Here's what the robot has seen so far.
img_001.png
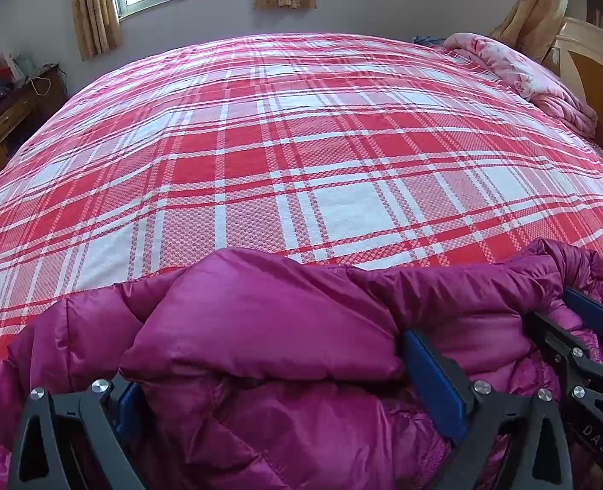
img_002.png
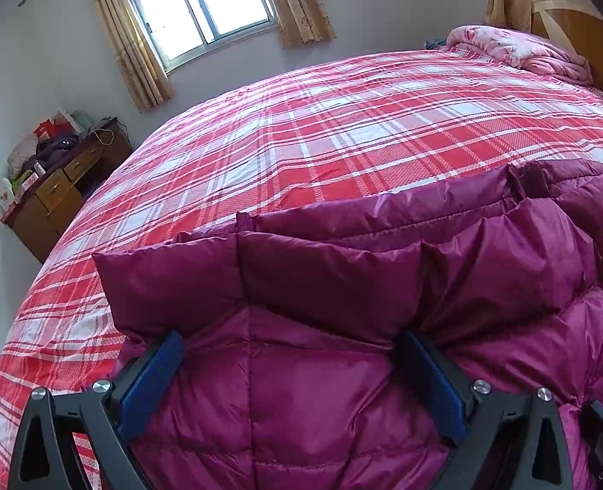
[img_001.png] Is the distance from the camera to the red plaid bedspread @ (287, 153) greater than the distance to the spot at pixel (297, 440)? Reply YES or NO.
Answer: YES
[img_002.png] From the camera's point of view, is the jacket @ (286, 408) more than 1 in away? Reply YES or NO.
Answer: YES
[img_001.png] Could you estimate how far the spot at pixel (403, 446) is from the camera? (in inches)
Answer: About 2.6 in
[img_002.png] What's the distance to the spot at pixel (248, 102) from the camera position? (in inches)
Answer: About 25.2 in
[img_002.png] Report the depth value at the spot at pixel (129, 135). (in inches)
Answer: About 71.9 in
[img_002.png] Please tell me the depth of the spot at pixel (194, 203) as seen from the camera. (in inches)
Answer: About 11.4 in
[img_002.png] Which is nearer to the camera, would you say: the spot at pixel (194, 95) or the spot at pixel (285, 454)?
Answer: The spot at pixel (285, 454)
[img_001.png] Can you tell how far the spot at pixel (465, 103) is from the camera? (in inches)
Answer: About 12.2 in
